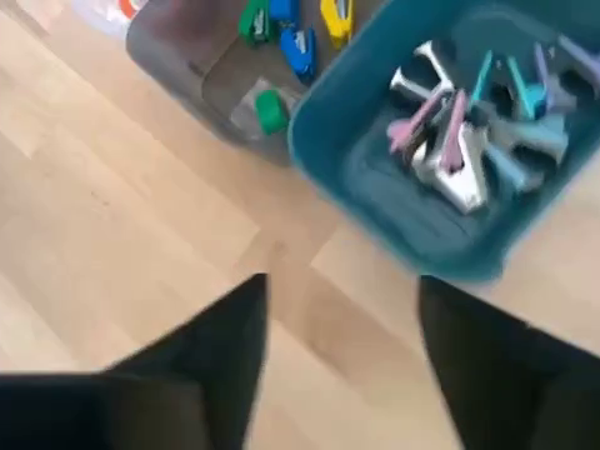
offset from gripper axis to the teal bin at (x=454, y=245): right: 8.7cm; down: 5.5cm
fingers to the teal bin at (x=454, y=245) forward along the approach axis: 15.7cm
